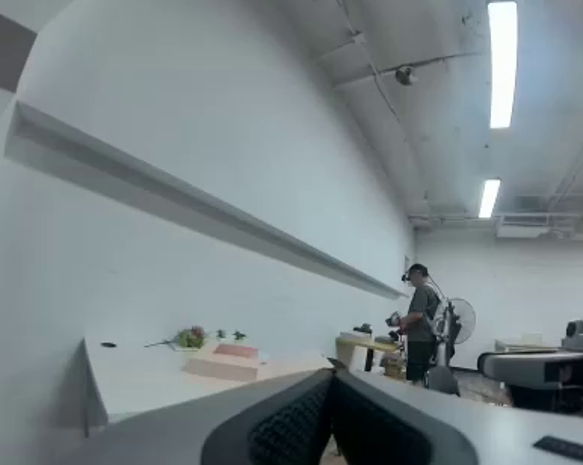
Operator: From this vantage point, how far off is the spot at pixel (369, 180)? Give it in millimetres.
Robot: 2741 millimetres
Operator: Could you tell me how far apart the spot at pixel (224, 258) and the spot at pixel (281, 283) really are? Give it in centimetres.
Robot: 51.6 centimetres
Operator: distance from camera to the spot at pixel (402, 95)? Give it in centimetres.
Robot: 221.9 centimetres
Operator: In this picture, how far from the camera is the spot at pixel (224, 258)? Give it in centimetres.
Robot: 128.9 centimetres
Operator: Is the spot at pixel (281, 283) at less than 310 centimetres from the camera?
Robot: yes
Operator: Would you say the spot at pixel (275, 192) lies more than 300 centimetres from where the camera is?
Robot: no
